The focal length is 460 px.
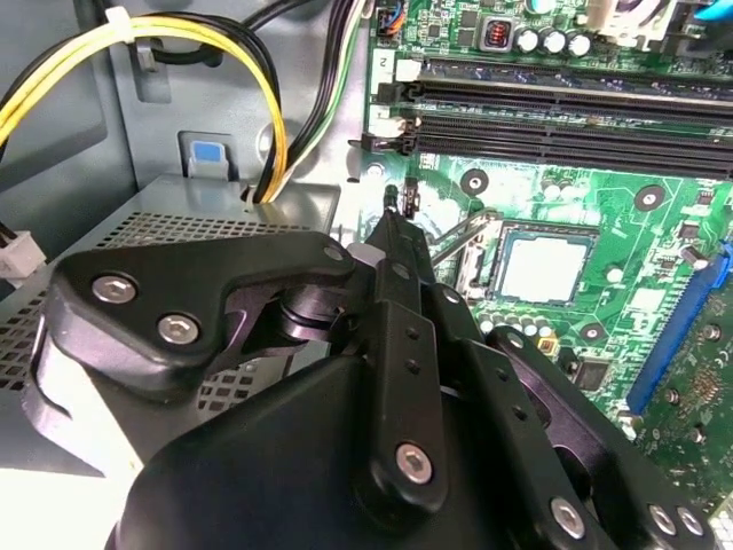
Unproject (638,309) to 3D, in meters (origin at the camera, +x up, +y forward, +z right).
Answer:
(-0.019, 0.224, 0.136)

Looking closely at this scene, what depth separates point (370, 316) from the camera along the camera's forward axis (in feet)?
0.339

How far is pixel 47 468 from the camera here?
0.287 ft

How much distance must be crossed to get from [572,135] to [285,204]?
4.72 inches

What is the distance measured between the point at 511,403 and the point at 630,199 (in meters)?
0.148

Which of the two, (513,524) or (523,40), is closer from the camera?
(513,524)

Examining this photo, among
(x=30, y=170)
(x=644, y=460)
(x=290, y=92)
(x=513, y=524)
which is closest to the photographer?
(x=513, y=524)

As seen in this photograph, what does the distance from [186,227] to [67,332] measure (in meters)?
0.109

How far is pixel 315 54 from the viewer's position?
0.181 metres

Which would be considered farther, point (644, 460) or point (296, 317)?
point (296, 317)

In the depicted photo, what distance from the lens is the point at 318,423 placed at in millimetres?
73

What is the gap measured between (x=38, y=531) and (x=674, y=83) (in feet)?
0.752

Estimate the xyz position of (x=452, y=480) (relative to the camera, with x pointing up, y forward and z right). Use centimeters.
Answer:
(-3.4, 7.3, 1.4)

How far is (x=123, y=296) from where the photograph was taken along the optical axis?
0.239 ft

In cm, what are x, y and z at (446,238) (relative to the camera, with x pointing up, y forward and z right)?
(1.5, 21.1, 3.8)

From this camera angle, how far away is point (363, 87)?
186mm

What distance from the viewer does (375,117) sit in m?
0.173

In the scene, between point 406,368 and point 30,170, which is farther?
point 30,170

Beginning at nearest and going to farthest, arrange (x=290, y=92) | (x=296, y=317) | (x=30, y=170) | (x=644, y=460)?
(x=644, y=460)
(x=296, y=317)
(x=30, y=170)
(x=290, y=92)

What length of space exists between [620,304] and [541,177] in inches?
3.24

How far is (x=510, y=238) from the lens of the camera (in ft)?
0.671

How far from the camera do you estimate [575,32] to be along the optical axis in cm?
15.8
